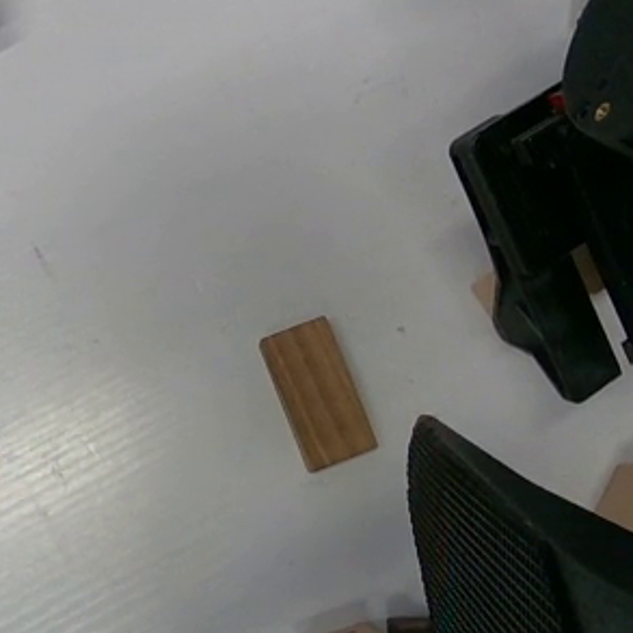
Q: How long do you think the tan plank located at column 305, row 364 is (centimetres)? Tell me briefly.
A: Around 5.7 centimetres, longest side.
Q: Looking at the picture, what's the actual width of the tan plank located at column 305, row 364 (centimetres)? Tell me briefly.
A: Something like 3.2 centimetres.
